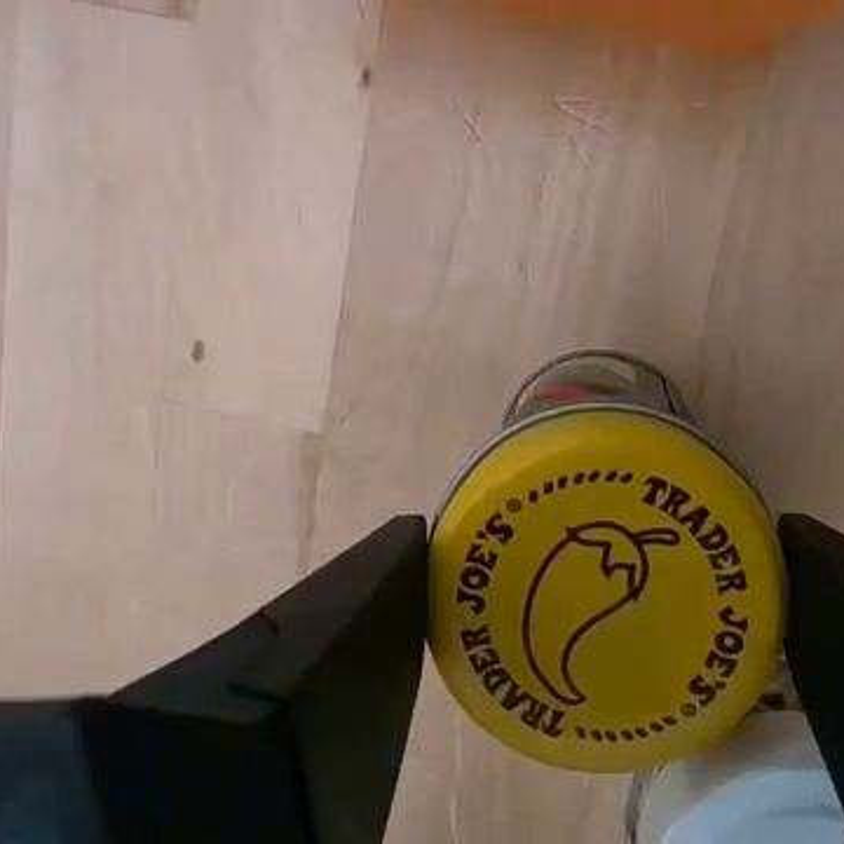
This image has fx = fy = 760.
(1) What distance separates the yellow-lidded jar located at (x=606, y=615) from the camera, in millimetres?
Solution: I'd estimate 96 millimetres.
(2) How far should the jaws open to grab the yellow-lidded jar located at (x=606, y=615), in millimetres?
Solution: It measures about 47 millimetres.
